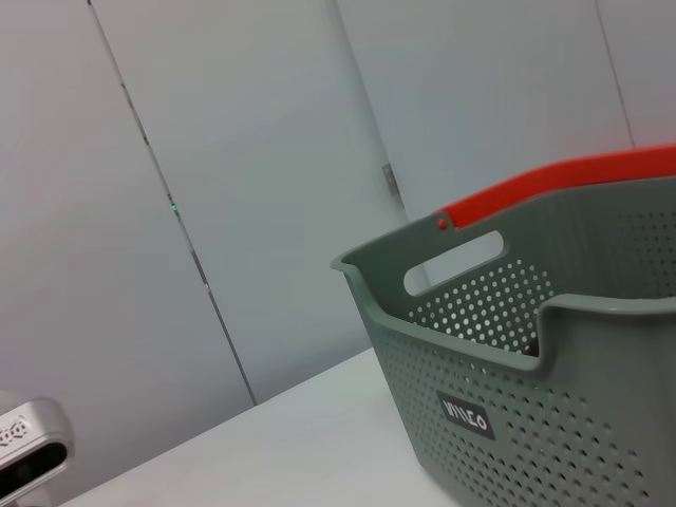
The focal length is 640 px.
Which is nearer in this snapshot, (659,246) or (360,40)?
(659,246)

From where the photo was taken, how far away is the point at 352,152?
89.0cm

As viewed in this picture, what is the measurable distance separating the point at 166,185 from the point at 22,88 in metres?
0.195

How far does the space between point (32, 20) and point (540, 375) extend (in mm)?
722

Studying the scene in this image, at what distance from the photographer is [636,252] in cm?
55.6

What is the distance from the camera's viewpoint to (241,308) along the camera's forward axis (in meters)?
0.876

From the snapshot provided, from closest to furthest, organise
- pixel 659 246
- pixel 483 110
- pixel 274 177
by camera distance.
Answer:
pixel 659 246 < pixel 483 110 < pixel 274 177

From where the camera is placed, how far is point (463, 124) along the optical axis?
0.741 m

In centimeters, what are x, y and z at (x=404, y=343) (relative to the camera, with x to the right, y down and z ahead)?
(4.2, 6.1, 44.8)

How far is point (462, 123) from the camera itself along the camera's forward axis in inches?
29.21

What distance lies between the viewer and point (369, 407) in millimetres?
718

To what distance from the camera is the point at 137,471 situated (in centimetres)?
78.3

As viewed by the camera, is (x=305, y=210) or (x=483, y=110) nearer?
(x=483, y=110)

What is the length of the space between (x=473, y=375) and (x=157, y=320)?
1.889 ft

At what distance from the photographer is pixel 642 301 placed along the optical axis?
0.238 m

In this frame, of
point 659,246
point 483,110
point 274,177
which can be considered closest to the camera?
point 659,246

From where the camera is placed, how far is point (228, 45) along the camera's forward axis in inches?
32.39

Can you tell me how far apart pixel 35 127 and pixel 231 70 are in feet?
0.808

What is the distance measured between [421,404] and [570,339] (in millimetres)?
212

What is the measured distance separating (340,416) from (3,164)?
497 mm

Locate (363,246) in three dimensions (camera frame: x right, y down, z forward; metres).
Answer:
(0.017, -0.009, 0.550)

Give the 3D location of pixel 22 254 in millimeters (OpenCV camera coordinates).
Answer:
(-392, -4, 787)
